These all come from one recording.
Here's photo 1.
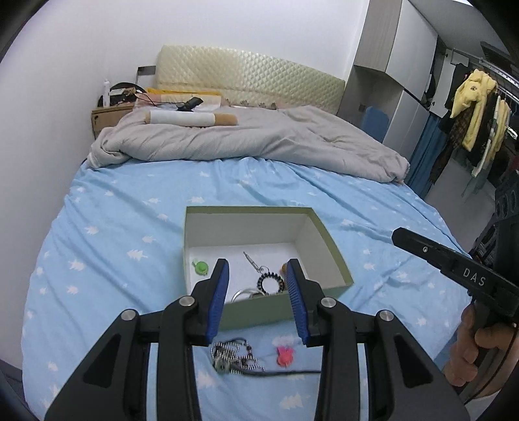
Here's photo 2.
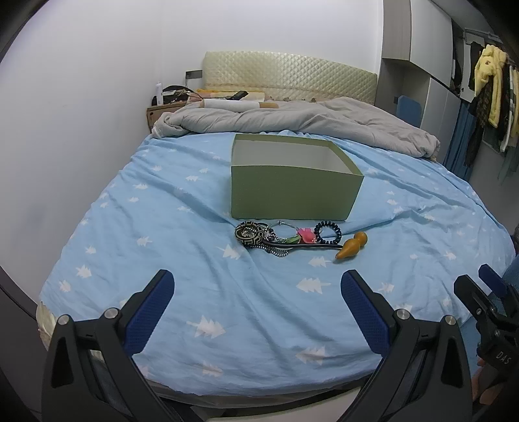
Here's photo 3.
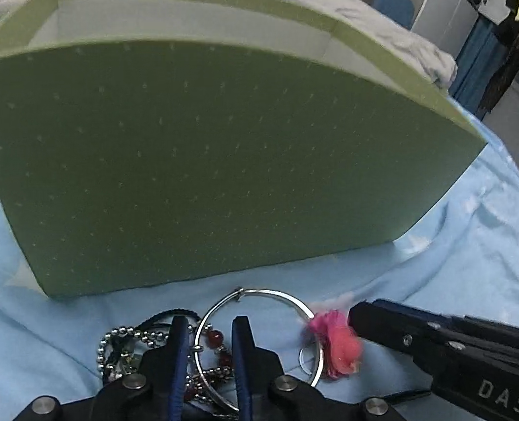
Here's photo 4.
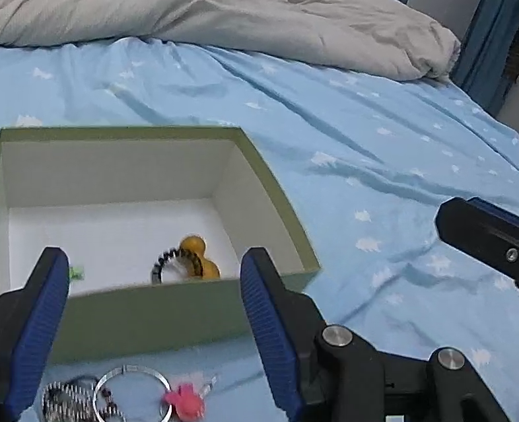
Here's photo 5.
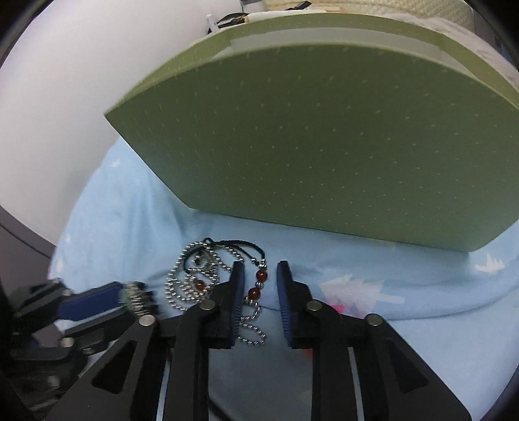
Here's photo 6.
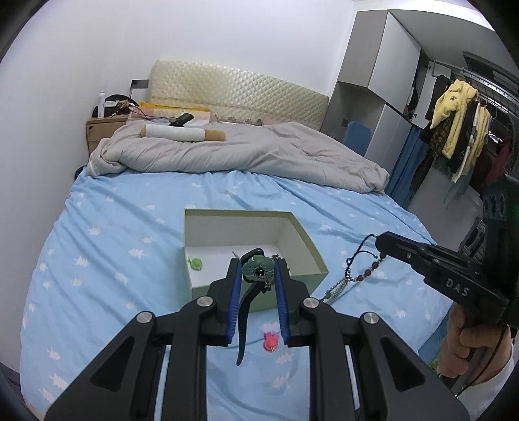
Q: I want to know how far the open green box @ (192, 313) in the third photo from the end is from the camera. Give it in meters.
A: 0.295 m
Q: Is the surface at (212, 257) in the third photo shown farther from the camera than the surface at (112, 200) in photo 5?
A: no
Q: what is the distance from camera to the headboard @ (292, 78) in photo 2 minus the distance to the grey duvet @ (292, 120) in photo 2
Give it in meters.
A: 0.727 m
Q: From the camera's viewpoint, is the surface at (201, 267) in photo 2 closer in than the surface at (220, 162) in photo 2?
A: yes
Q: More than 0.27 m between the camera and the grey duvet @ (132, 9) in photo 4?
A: yes
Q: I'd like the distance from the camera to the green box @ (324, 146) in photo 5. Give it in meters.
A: 0.063 m
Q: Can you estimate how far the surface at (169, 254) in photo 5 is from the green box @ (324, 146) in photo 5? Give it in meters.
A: 0.135 m
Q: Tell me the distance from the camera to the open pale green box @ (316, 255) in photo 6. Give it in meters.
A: 0.368 m
